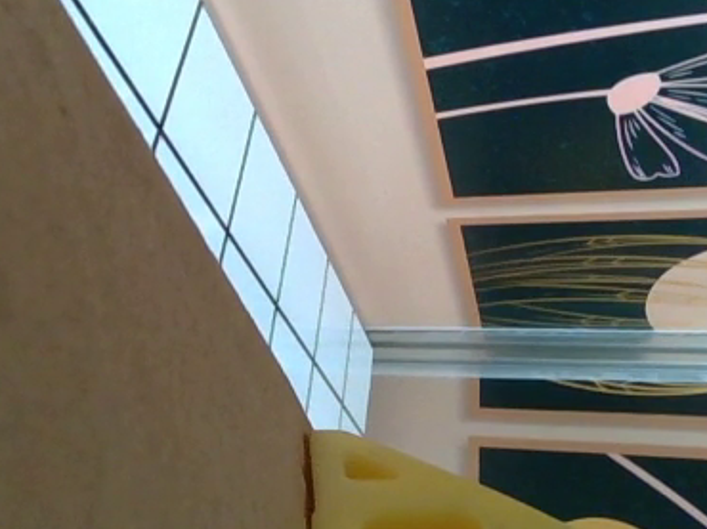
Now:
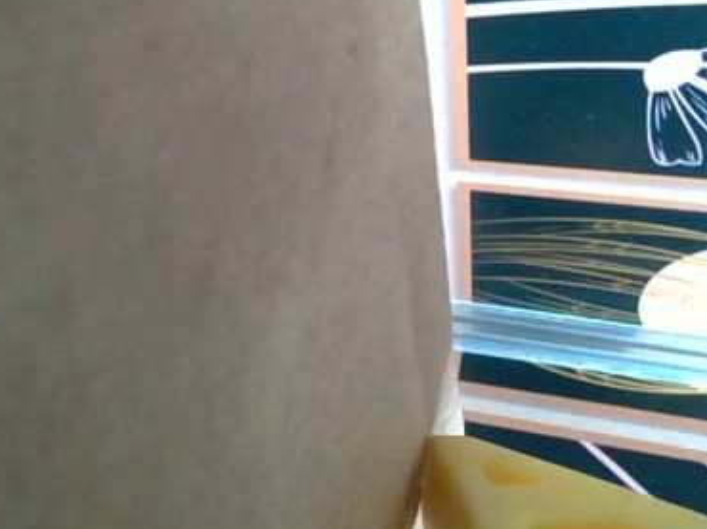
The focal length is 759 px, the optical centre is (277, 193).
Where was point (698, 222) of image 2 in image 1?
[689, 228]
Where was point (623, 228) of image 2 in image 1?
[617, 242]
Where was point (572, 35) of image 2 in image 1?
[530, 73]
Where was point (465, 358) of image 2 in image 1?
[482, 383]
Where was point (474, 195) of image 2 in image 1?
[466, 229]
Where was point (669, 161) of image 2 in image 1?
[648, 175]
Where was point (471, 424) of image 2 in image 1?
[498, 451]
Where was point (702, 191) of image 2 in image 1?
[687, 199]
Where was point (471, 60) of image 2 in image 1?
[437, 107]
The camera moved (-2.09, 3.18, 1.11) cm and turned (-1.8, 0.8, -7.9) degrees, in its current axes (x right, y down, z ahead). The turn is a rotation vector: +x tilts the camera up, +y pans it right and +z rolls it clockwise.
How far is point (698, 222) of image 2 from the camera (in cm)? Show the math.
Same point in image 1: (689, 228)
Lens distortion: small
Corrected for the turn = (689, 228) rotated by (1.8, -0.8, 7.9) degrees = (668, 259)
Parallax in y = 259 − 222 = 37 px
Pixels from centre = 259 − 193 = 66 px
Depth = (focal length × move down − pixels from centre × move ahead) ÷ parallax = (759 × 3.18 − 66 × 1.11) ÷ 37 = (2413.62 − 73.26) ÷ 37 = 2340.36 ÷ 37 = 63.3 cm
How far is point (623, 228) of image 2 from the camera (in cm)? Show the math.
Same point in image 1: (617, 242)
Lens distortion: small
Corrected for the turn = (617, 242) rotated by (1.8, -0.8, 7.9) degrees = (595, 263)
Parallax in y = 263 − 228 = 35 px
Pixels from centre = 263 − 193 = 70 px
Depth = (focal length × move down − pixels from centre × move ahead) ÷ parallax = (759 × 3.18 − 70 × 1.11) ÷ 35 = (2413.62 − 77.7) ÷ 35 = 2335.92 ÷ 35 = 66.7 cm
